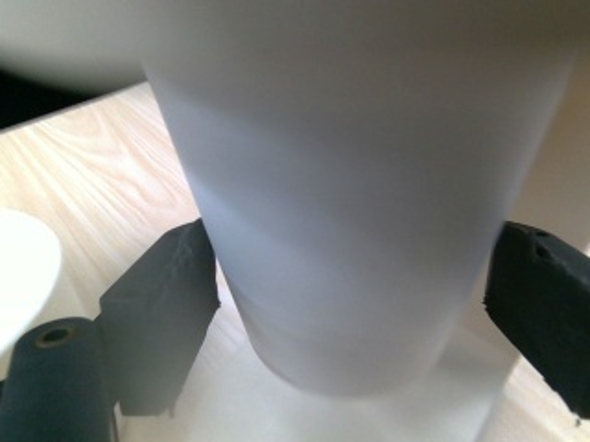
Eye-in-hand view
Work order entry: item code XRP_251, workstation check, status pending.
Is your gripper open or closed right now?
Open, with fingers apart
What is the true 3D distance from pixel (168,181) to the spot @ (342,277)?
26cm
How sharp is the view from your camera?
The image is rather blurry, especially on the pale object close to the camera.
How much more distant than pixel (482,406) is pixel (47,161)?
17cm
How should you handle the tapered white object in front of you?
Grip it gently and keep it upright
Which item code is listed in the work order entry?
The item code listed is XRP_251.
